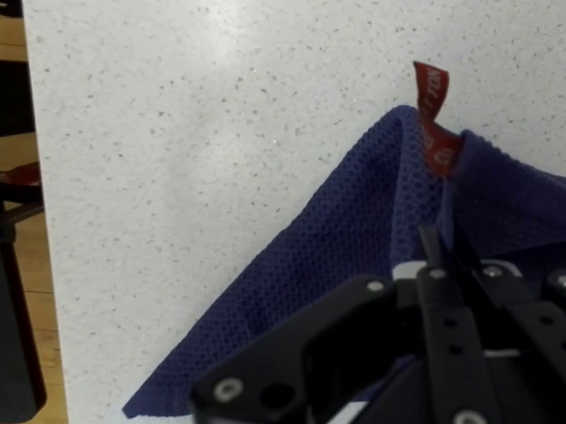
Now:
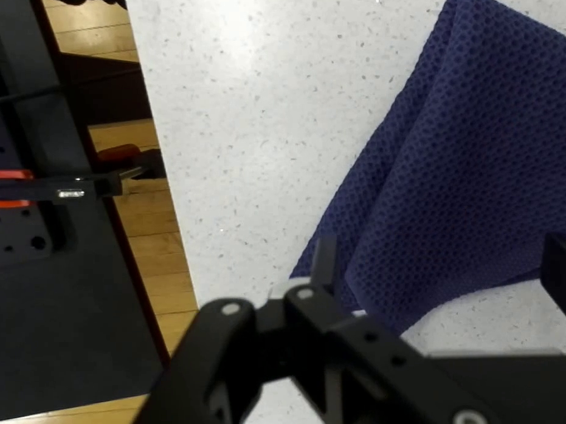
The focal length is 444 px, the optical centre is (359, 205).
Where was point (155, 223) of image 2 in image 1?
hidden
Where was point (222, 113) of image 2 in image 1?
[113, 209]
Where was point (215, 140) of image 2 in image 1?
[103, 231]
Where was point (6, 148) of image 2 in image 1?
out of view
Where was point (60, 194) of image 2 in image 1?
out of view
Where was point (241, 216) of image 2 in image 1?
[118, 302]
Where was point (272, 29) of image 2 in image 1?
[172, 145]
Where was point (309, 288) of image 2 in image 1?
on the gripper
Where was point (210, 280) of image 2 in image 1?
[79, 353]
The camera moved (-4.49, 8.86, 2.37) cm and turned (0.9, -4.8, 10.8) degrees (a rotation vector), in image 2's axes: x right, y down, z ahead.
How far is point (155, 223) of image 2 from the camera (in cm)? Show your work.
Same point in image 1: hidden, so can't triangulate
Depth ≈ 117.6 cm
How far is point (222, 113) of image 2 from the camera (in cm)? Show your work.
Same point in image 1: (113, 209)
Lens distortion: small
With the camera's turn undone = (113, 209) rotated by (-0.9, 4.8, -10.8) degrees = (165, 256)
Shift in y = 256 − 113 = 143 px
Pixels from centre = 256 − 205 = 51 px
Depth = (focal length × move down − pixels from centre × move ahead) / shift = (444 × 8.86 − 51 × 2.37) / 143 = (3933.84 − 120.87) / 143 = 3812.97 / 143 = 26.7 cm
